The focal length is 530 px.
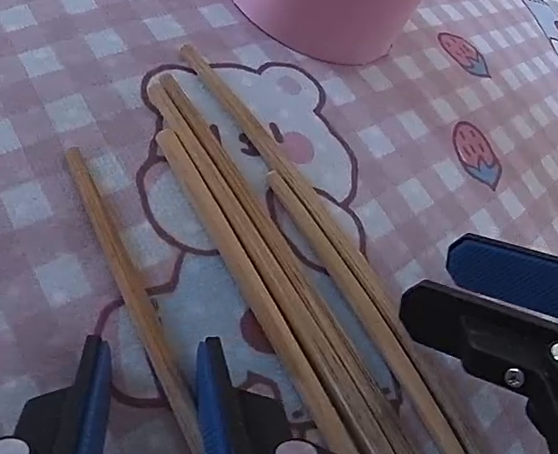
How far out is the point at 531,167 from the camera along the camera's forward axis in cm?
22.4

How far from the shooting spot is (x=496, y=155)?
0.216 meters

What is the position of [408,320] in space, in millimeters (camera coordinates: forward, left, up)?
(140, -36, -25)

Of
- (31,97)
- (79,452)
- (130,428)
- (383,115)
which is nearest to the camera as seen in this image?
(79,452)

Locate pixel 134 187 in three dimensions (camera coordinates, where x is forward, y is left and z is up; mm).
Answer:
(144, 40, 11)

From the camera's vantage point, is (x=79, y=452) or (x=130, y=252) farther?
(x=130, y=252)

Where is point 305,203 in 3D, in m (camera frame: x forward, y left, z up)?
(0.161, -0.008, 0.007)

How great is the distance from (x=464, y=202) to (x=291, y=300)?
0.090m

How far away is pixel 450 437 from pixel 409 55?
0.522 feet

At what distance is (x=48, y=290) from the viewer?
121 mm

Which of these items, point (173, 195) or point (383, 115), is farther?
point (383, 115)

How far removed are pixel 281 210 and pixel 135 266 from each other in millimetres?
49

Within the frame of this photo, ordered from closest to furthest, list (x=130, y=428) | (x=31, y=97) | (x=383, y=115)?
(x=130, y=428), (x=31, y=97), (x=383, y=115)

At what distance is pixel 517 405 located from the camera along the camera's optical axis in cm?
16.2

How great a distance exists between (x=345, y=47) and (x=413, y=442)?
0.463ft

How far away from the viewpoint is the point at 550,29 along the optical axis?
12.41 inches

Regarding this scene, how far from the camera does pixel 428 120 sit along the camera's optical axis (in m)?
0.208

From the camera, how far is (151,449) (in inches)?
4.51

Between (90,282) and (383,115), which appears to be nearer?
(90,282)

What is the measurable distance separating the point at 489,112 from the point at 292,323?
15.2cm

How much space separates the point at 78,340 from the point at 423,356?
0.100 meters

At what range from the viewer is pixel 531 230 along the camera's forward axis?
0.668 ft

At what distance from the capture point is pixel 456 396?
0.154m
